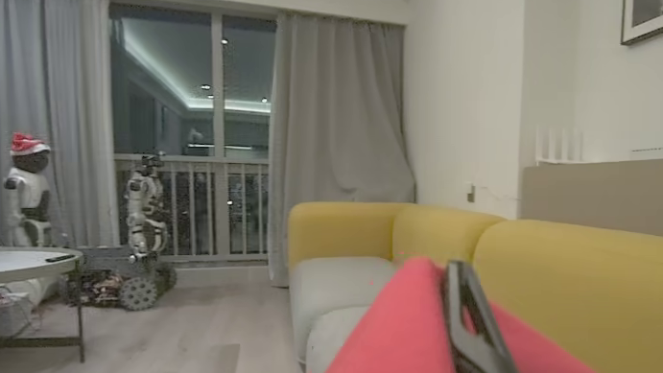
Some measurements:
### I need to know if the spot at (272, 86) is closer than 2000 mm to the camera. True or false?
false

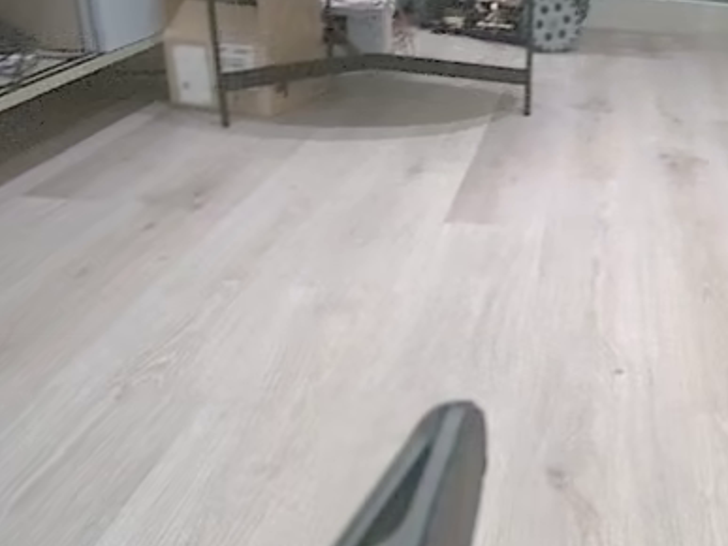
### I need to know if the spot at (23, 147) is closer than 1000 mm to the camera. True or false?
false

